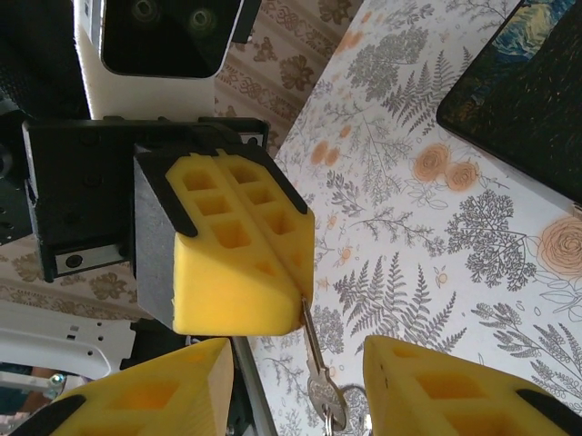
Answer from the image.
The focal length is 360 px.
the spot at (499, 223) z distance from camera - 0.26m.
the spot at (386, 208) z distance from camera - 0.37m.
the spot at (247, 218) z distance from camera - 0.11m.
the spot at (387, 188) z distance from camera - 0.38m.
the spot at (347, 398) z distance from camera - 0.32m.
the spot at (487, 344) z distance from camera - 0.24m.
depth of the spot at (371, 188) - 0.40m.
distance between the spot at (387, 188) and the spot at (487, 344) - 0.18m.
